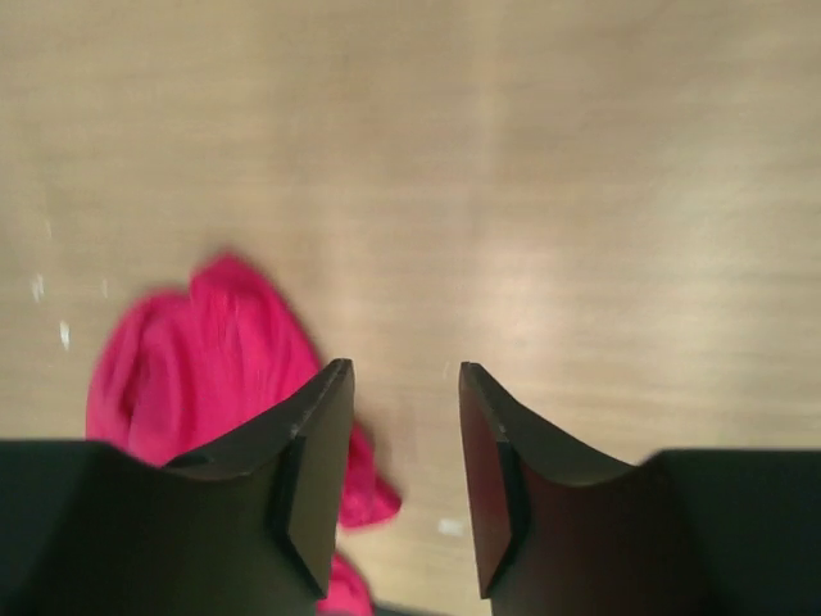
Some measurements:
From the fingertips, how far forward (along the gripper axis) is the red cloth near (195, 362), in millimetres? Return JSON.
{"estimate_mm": 121}

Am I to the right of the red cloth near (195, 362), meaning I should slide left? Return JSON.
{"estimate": true}

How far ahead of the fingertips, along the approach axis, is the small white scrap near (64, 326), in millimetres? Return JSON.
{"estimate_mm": 165}

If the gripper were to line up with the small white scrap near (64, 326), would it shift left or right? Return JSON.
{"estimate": "left"}

